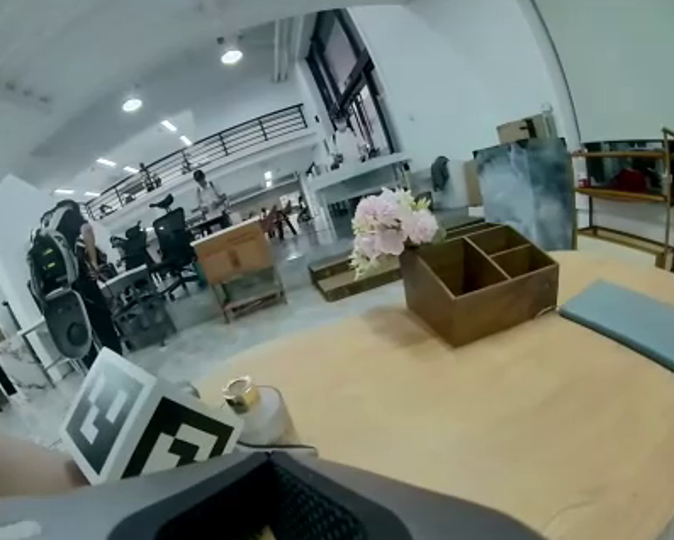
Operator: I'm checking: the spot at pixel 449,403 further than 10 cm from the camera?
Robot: Yes
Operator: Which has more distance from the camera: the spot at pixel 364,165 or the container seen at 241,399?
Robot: The spot at pixel 364,165
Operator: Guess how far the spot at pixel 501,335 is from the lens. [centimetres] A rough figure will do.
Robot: About 33 cm
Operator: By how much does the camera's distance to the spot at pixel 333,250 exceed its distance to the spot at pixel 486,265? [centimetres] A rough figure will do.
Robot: About 207 cm
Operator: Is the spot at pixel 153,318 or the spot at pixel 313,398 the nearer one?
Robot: The spot at pixel 313,398
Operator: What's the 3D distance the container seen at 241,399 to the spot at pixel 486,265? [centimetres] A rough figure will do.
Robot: About 37 cm
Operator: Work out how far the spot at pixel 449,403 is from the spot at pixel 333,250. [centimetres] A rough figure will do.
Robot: About 222 cm
